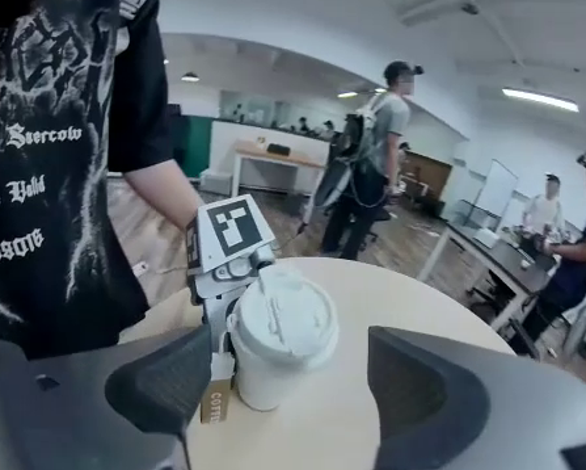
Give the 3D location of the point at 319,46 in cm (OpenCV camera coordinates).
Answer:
(41.5, -281.5, 228.0)

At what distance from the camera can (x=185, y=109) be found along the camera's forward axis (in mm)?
2982

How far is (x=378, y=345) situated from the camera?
0.077m

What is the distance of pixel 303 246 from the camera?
2062 millimetres

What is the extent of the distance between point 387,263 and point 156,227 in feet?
8.146

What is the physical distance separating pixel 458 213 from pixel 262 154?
4362 millimetres

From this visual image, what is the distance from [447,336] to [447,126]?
4.822 m

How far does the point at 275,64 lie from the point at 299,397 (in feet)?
14.001

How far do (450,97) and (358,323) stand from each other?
4816mm

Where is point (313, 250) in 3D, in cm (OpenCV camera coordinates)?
(21.8, 15.7, 204.2)

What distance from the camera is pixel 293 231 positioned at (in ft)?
7.461

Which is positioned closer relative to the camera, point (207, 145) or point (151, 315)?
point (151, 315)

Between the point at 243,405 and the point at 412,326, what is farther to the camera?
the point at 412,326

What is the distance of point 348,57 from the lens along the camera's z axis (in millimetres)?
2411

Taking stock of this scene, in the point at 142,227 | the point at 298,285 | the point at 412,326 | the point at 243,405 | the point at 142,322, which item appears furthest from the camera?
the point at 142,227

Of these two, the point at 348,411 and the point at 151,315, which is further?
the point at 151,315

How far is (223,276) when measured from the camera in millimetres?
200

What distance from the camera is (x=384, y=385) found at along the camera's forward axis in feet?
0.221

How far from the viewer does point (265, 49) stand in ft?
7.818

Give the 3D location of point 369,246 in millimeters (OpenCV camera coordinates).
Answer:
(951, 142, 2400)

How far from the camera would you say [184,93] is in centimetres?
283.6

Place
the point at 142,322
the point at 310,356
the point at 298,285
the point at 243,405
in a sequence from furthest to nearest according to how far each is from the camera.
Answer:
the point at 142,322 → the point at 243,405 → the point at 298,285 → the point at 310,356

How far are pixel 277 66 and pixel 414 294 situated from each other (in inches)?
160.82
